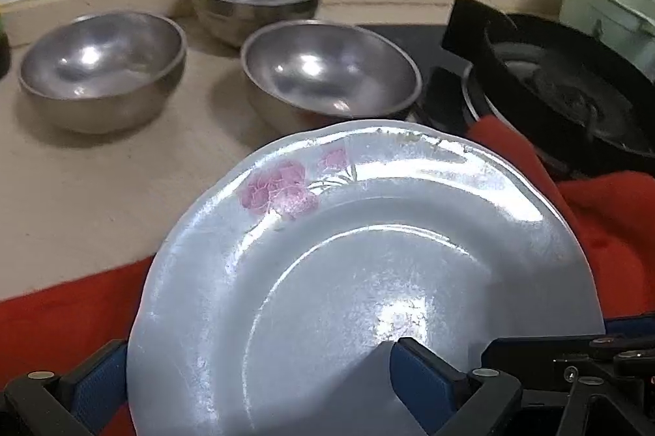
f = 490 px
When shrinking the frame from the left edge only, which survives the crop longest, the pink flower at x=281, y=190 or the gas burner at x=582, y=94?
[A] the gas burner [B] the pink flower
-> [A] the gas burner
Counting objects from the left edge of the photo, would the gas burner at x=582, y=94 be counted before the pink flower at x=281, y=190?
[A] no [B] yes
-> [A] no
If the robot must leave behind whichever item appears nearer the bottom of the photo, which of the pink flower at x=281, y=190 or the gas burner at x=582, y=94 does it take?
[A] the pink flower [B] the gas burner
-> [B] the gas burner
